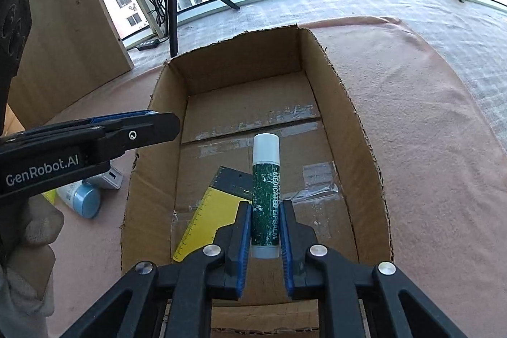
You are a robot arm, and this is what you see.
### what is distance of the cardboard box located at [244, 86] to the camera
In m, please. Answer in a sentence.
The cardboard box located at [244, 86] has a depth from the camera of 0.265 meters.

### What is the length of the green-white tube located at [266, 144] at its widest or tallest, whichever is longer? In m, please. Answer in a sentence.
The length of the green-white tube located at [266, 144] is about 0.069 meters.

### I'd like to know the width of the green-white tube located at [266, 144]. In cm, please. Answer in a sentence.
To fit around the green-white tube located at [266, 144], the fingers should spread 1.5 centimeters.

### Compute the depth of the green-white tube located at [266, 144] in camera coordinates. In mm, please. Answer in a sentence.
In this image, the depth of the green-white tube located at [266, 144] is roughly 126 millimeters.

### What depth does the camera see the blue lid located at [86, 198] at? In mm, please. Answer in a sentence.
The range from the camera to the blue lid located at [86, 198] is 201 millimeters.

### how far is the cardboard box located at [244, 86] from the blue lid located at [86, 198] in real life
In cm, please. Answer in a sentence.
The blue lid located at [86, 198] and the cardboard box located at [244, 86] sit about 24.3 centimeters from each other.

